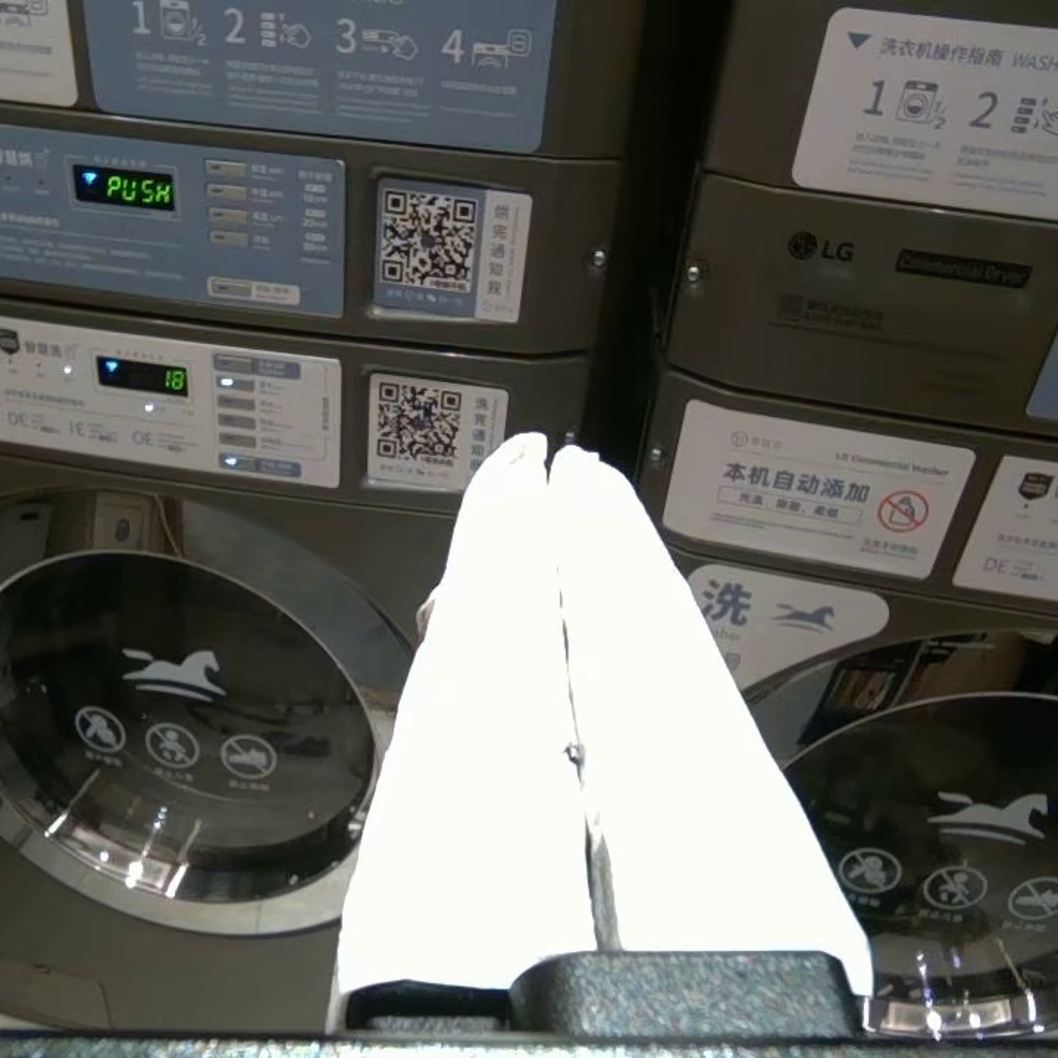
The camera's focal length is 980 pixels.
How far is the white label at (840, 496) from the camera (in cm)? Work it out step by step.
True size ~ 19.0 cm
Edges: (675, 467), (952, 516)
Apparent size = sqrt((952 - 675)**2 + (516 - 467)**2) = 281 px
Distance = focal length * true size / apparent size = 980 * 19.0 / 281 = 66.3 cm
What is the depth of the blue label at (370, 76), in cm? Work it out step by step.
True size ~ 28.1 cm
Edges: (93, 76), (548, 76)
Apparent size = 548 - 93 = 455 px
Distance = focal length * true size / apparent size = 980 * 28.1 / 455 = 60.5 cm
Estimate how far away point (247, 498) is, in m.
0.76
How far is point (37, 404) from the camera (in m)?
0.73
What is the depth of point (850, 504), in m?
0.68
